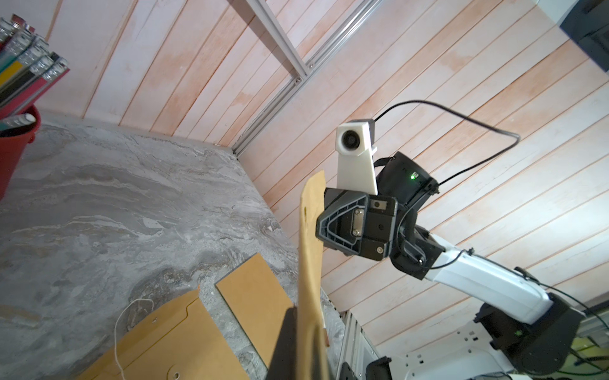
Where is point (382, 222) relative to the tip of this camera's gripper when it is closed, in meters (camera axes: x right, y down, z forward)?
(0.087, -0.023, 0.127)

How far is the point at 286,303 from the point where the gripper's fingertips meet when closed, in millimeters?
481

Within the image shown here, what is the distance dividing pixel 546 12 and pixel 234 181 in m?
0.960

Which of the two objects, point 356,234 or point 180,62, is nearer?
point 356,234

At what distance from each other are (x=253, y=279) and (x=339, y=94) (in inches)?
24.45

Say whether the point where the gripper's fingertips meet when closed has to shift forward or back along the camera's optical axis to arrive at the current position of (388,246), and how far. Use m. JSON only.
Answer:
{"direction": "forward", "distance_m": 0.129}

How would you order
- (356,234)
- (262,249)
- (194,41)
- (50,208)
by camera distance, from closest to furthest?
(356,234) → (50,208) → (194,41) → (262,249)

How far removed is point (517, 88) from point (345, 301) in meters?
0.808

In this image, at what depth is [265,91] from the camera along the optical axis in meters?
0.729

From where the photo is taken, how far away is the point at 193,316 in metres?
0.342

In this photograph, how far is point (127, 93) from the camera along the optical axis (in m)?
0.445

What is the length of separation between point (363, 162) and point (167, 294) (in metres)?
0.346

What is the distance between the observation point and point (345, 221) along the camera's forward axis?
225mm

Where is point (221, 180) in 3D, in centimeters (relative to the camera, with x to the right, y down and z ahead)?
(-23.0, -3.7, 63.3)

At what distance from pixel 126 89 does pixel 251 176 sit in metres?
0.479

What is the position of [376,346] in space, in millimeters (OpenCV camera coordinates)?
(278, 512, 763)

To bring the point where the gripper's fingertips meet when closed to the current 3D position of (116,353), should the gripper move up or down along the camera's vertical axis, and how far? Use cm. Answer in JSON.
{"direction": "down", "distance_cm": 12.3}

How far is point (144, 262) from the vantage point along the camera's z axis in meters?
0.336

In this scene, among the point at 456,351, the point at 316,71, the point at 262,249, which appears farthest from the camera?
the point at 316,71

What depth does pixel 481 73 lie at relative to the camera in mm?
617

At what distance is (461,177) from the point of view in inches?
25.77

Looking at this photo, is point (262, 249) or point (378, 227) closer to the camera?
point (378, 227)

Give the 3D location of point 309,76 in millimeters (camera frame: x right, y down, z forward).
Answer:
(37, -392, 757)

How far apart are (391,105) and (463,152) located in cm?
25.3

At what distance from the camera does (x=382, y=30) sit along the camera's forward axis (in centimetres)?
68.4

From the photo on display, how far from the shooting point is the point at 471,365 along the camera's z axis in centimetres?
36.8

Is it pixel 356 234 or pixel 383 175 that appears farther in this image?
pixel 383 175
